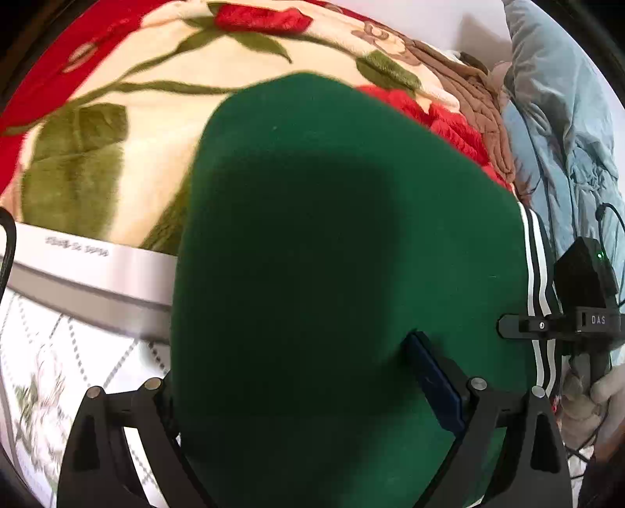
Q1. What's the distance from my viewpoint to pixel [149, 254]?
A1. 10.8 cm

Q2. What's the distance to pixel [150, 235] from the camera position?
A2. 11.0 cm

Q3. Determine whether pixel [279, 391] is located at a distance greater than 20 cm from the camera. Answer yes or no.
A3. No

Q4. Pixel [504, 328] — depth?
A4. 12.0 cm

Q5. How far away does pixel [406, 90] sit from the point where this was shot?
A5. 24.7 cm

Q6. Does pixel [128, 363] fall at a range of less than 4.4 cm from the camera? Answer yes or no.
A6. No

